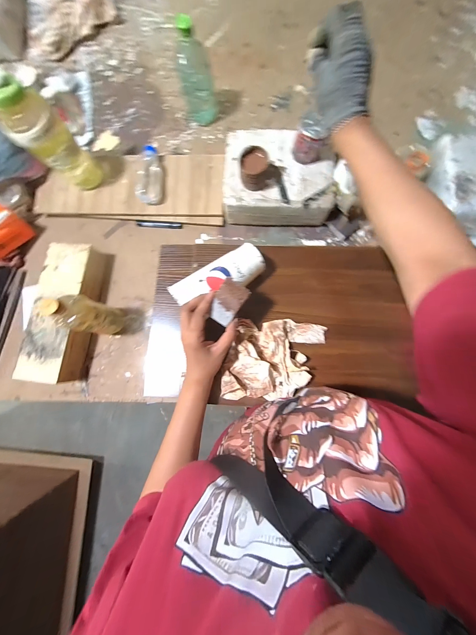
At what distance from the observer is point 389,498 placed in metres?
0.169

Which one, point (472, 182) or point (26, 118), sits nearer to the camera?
point (26, 118)

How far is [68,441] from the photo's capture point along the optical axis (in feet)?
4.696

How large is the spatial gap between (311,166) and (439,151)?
1.065ft

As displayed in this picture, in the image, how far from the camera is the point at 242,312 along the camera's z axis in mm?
456

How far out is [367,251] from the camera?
0.425 meters

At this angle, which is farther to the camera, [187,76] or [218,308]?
[187,76]

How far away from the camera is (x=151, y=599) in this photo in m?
0.170

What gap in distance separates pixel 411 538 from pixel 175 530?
188mm

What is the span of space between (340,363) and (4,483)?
193.7 cm

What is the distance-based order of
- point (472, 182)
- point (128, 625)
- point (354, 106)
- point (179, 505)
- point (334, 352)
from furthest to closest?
1. point (472, 182)
2. point (334, 352)
3. point (354, 106)
4. point (179, 505)
5. point (128, 625)

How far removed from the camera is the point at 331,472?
0.191 metres

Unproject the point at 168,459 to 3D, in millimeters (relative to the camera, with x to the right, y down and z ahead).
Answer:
(-107, 219, 348)

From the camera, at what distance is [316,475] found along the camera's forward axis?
7.84 inches

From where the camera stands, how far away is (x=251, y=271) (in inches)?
16.06

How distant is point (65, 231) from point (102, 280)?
0.722 feet

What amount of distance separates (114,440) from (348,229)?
172.8 cm

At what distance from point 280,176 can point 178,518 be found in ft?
2.099

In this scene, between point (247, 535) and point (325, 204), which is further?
point (325, 204)

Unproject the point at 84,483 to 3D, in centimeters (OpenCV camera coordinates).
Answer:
(-91.0, 98.0, 133.2)

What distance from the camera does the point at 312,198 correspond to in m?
0.532

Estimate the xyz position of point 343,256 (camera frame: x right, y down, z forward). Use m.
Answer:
(0.208, -0.122, 0.443)

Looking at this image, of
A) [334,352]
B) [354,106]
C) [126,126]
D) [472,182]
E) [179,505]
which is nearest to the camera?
[179,505]
